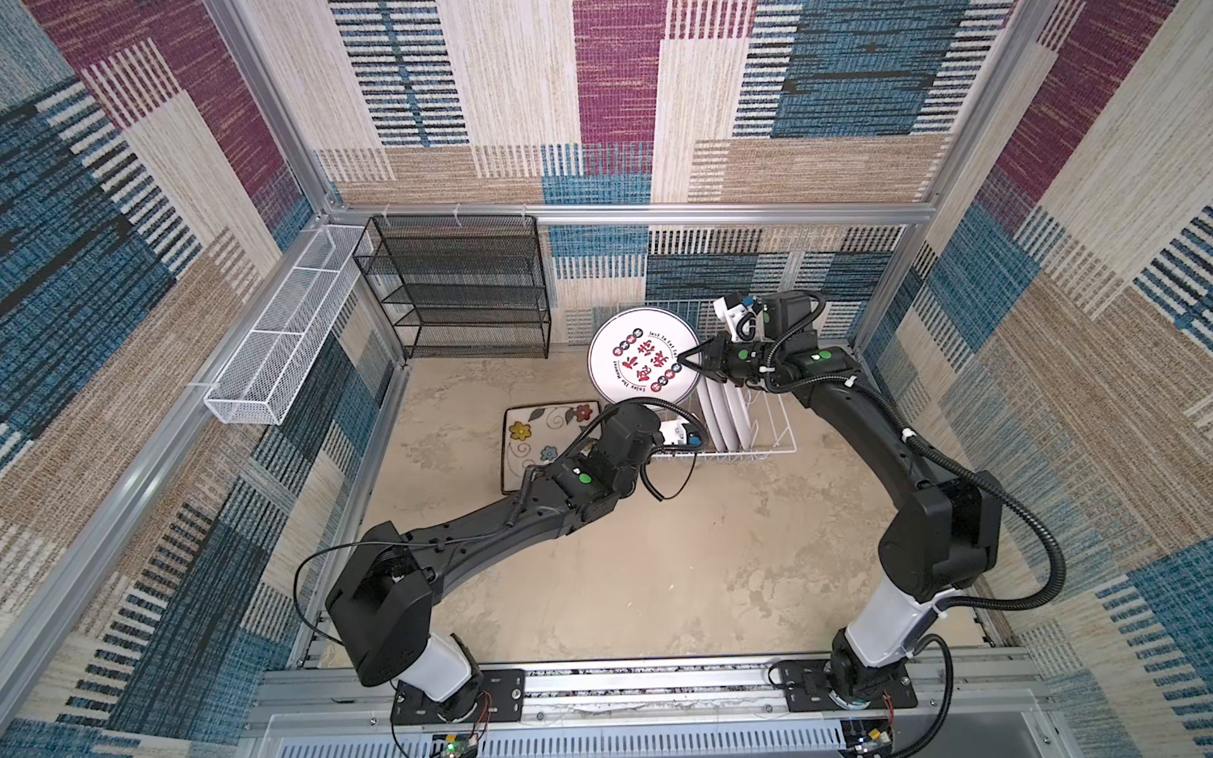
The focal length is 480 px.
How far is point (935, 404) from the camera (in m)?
0.988
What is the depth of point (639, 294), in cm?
115.6
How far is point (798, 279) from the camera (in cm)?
112.9
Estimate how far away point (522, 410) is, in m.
1.062
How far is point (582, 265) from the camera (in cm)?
109.1
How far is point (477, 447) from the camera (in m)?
1.049
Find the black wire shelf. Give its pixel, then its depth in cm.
(460, 287), 112.1 cm
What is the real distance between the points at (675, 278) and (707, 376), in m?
0.414
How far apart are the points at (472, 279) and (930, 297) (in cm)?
99.0
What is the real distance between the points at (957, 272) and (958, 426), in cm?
29.4
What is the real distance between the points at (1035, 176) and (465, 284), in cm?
107.0
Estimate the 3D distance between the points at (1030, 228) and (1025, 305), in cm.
11.9
